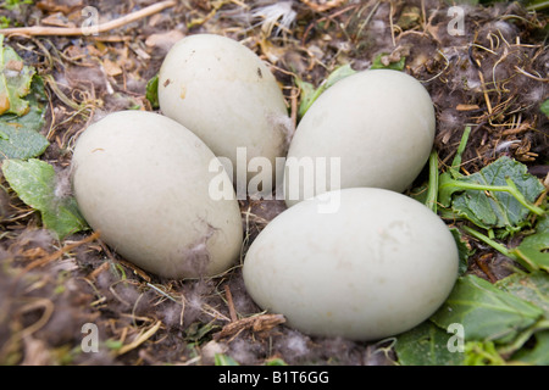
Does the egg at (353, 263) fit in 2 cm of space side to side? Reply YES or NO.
NO

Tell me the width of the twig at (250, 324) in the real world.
Roughly 0.4 cm.

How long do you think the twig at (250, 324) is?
Roughly 2.1 cm.

